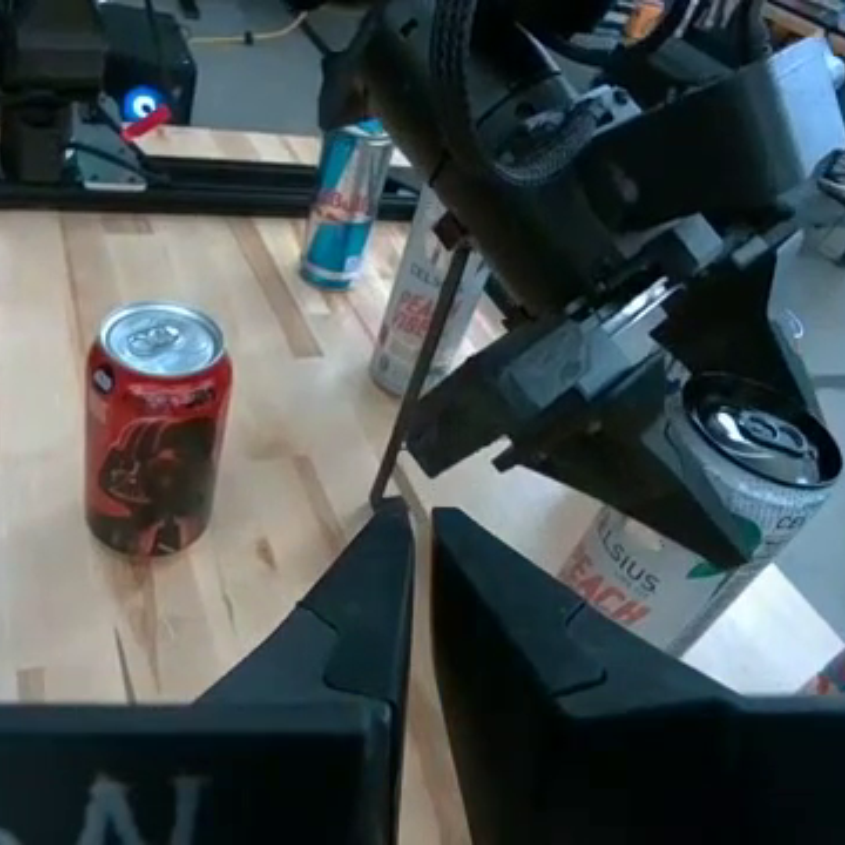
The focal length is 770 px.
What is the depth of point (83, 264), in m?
0.576
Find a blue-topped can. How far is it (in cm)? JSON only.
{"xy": [325, 261], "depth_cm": 61.0}
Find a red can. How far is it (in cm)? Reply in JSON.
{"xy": [158, 360], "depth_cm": 32.3}
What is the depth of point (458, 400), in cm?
20.0
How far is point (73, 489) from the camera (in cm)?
41.6
